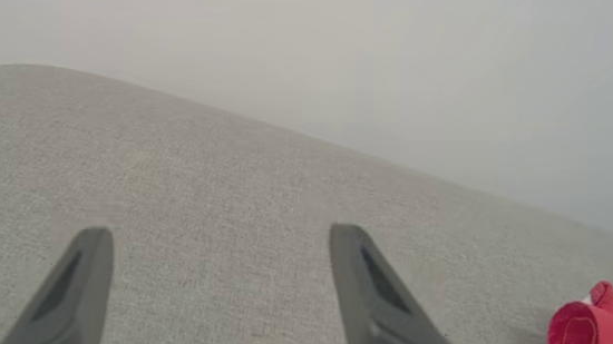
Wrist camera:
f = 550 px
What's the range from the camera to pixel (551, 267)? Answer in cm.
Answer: 45.2
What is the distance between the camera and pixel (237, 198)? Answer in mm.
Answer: 397
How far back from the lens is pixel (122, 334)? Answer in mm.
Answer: 266
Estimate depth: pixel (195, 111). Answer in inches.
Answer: 21.3
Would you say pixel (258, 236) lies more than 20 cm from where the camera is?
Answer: Yes
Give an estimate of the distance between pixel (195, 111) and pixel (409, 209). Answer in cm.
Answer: 22.8
